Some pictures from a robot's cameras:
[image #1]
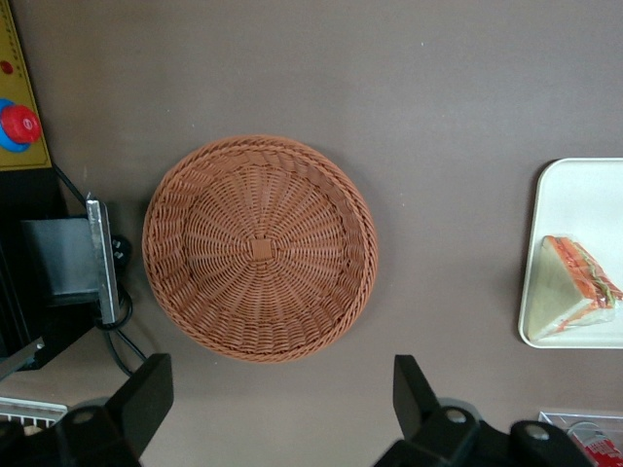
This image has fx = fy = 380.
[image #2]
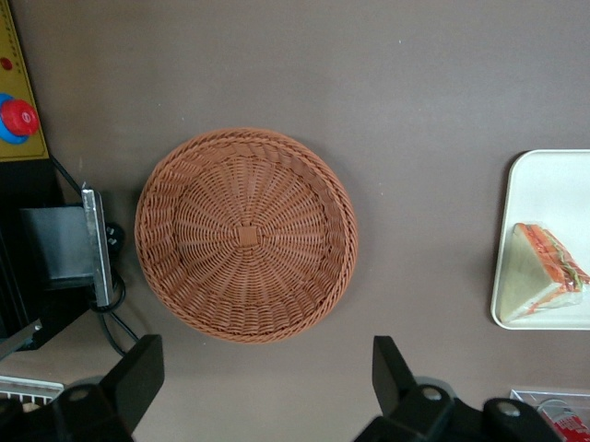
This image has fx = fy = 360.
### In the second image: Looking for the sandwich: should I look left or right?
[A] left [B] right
[B]

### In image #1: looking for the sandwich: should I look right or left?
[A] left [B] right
[B]

